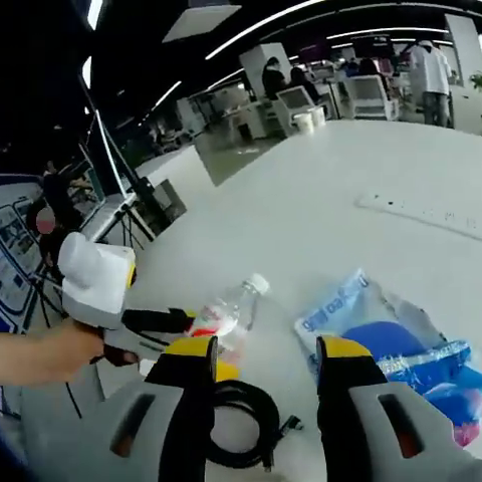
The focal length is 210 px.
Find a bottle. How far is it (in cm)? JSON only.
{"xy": [226, 318], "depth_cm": 21.8}
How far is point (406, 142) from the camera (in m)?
0.471
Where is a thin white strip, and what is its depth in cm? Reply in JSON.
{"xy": [239, 70], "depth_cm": 406.1}
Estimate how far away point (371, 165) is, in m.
0.434
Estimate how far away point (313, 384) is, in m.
0.179
